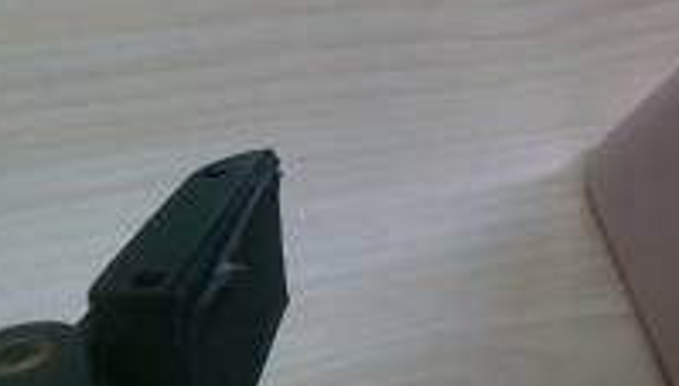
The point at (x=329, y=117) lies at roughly 236mm from the camera.
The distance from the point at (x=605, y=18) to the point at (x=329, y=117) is 110mm.
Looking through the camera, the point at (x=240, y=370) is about 87mm away.
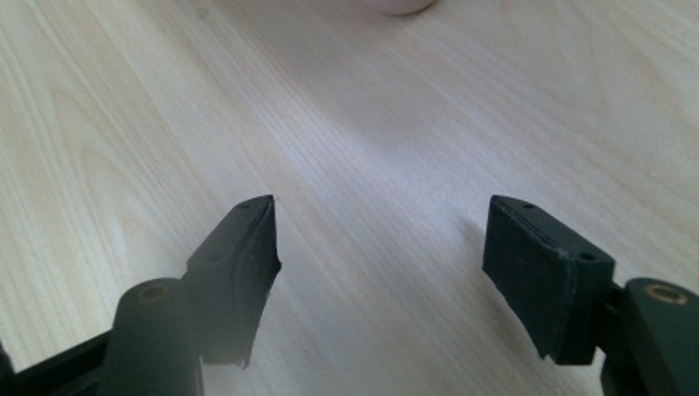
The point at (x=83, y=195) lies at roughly 157mm from the camera.
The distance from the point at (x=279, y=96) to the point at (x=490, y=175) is 89mm.
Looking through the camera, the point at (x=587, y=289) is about 66mm away.
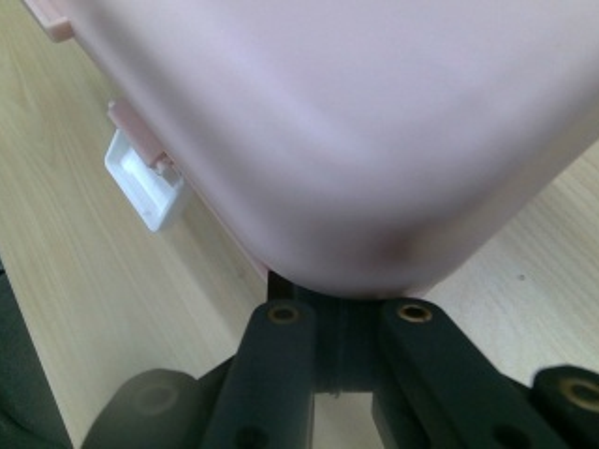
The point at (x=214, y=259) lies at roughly 267mm from the camera.
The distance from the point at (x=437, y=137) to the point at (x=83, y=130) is 312mm.
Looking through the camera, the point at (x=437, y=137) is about 86mm away.
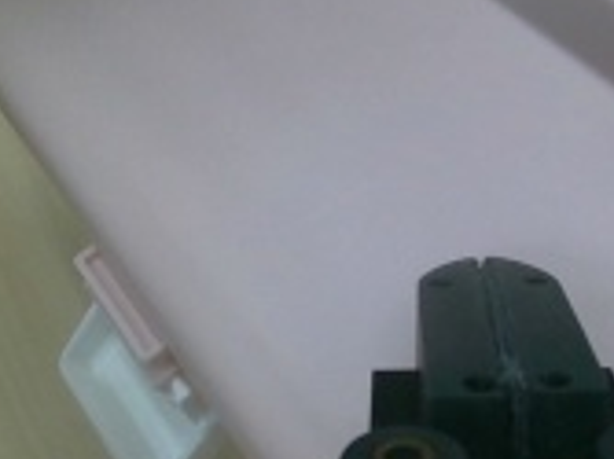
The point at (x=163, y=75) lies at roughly 172mm from the camera.
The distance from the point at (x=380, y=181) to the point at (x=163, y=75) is 57mm.
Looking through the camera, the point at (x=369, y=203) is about 138mm away.
